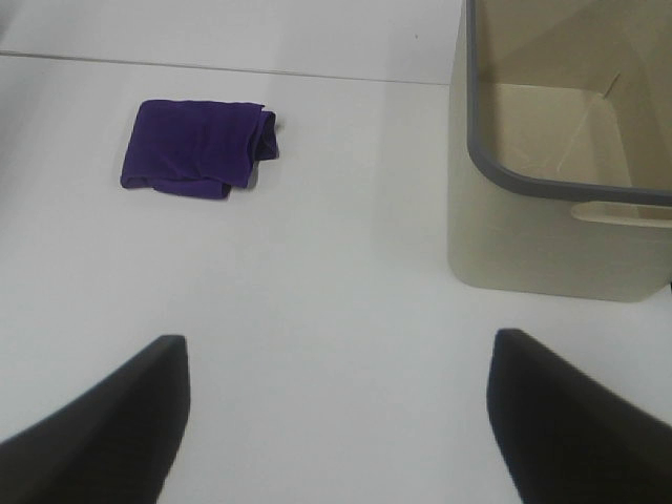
[INFO] Euclidean distance the surface at column 263, row 272 to the surface at column 17, row 268: 10.7 inches
[INFO] estimated depth of the surface at column 450, row 452: 19.3 inches
[INFO] the surface at column 147, row 29 compared to the surface at column 263, row 272, nearer: the surface at column 263, row 272
